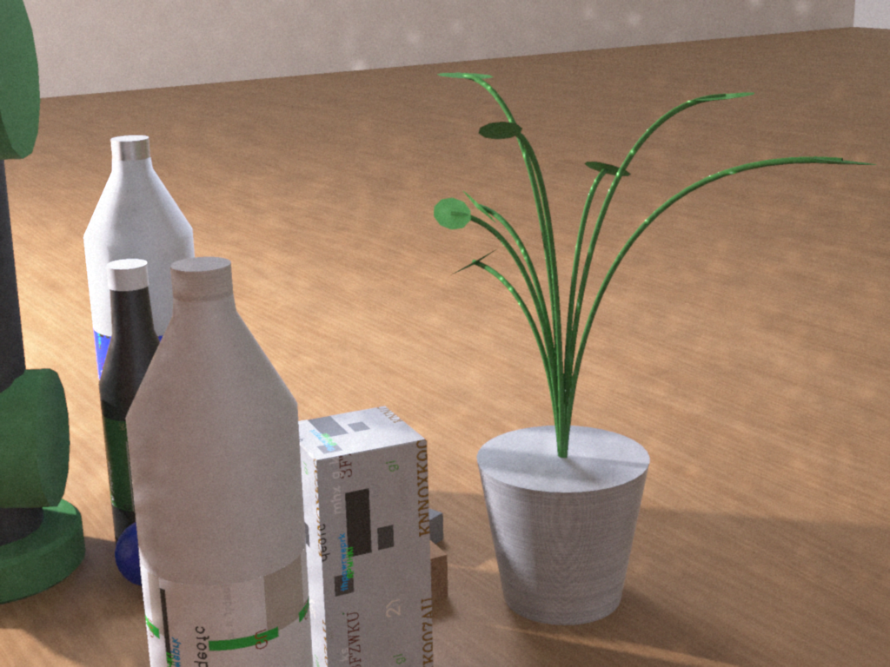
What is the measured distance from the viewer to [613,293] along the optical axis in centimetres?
173.0

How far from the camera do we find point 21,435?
940 mm

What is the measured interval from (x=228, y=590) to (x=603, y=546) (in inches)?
12.56

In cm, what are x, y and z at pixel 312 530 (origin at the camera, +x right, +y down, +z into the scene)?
(-7.6, 11.4, 75.5)

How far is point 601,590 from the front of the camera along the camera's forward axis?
912 millimetres

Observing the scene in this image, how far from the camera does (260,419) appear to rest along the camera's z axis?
650 mm

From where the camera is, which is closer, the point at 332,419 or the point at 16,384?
the point at 332,419

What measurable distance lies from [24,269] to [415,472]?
4.354 ft

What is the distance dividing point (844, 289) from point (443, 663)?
3.410 ft

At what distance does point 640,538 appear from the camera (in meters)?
1.043

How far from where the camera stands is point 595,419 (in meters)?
1.296

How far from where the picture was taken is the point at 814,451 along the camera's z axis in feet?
3.957

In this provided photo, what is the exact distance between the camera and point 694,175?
8.280ft

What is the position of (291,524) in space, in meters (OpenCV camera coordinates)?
(-0.079, 0.099, 0.678)

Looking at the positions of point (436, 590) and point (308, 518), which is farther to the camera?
point (436, 590)

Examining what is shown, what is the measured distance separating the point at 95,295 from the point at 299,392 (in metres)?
0.356

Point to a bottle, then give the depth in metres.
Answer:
(218, 489), 0.645 metres

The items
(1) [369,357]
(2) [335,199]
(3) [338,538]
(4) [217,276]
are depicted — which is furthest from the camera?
(2) [335,199]
